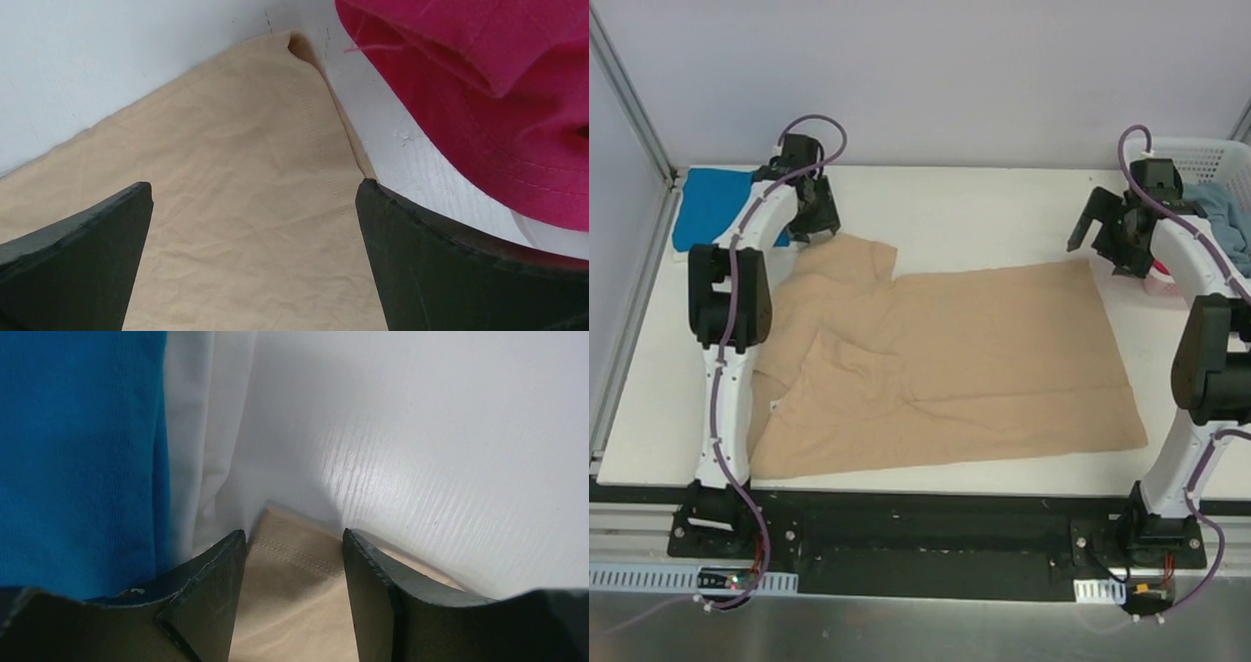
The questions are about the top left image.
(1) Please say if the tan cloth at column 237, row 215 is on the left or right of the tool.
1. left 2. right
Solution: 1. left
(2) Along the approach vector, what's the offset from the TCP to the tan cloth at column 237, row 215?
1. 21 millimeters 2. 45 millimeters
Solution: 2. 45 millimeters
